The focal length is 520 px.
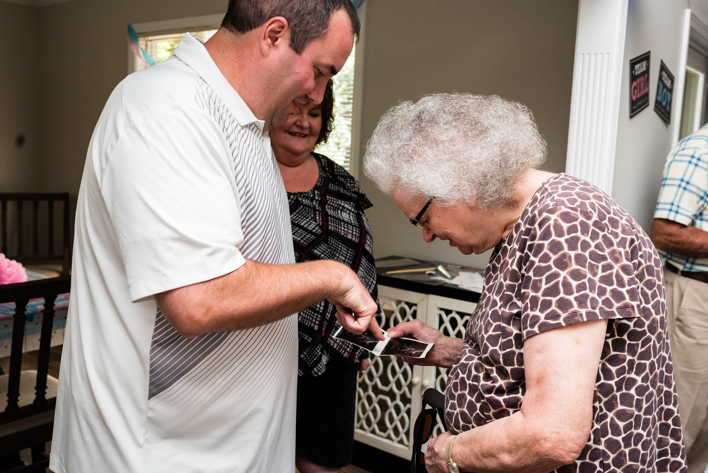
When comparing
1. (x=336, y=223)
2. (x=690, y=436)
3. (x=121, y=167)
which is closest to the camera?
(x=121, y=167)

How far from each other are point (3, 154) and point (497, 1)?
5.02 metres

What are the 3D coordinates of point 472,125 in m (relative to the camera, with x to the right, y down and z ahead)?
(0.25, -0.23, 1.11)

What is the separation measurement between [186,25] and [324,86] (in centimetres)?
370

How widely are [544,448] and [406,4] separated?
3038 mm

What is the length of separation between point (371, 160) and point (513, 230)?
372 mm

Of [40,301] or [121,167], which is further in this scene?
[40,301]

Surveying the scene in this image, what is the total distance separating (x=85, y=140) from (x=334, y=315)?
4.35 metres

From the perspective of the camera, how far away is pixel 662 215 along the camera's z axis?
2285mm

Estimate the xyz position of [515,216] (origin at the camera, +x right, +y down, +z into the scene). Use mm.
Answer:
(348, -42, 1130)

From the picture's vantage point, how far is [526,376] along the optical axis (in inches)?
38.1

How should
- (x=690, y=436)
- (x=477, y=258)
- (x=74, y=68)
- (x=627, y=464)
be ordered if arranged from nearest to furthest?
(x=627, y=464) < (x=690, y=436) < (x=477, y=258) < (x=74, y=68)

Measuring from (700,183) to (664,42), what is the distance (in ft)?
2.14

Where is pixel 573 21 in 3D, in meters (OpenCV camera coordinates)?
(1.17, -1.15, 2.79)

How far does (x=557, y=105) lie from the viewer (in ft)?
9.50

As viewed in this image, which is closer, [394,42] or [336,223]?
[336,223]

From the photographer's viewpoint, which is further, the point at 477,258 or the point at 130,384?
the point at 477,258

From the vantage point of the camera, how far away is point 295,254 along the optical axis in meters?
1.82

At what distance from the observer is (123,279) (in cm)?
99

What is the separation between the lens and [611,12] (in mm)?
1681

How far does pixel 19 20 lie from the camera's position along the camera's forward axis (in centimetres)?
536

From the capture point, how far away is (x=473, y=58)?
10.3 ft

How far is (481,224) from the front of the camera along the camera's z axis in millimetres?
1163
